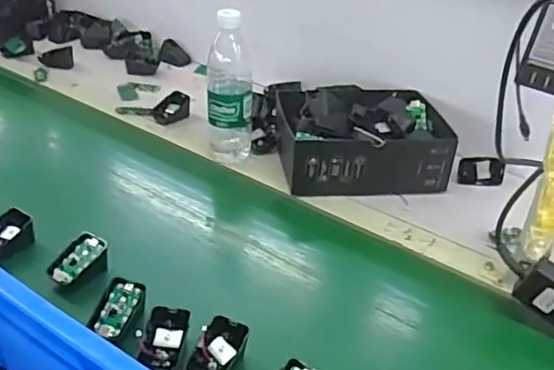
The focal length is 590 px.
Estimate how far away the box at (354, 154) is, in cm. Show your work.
Endpoints: (279, 141), (458, 141)
Actual size ≈ 27.8 cm
Size in the image = 458 - 279 = 179 px
Depth = focal length × actual size / size in the image = 590 × 27.8 / 179 = 91.6 cm
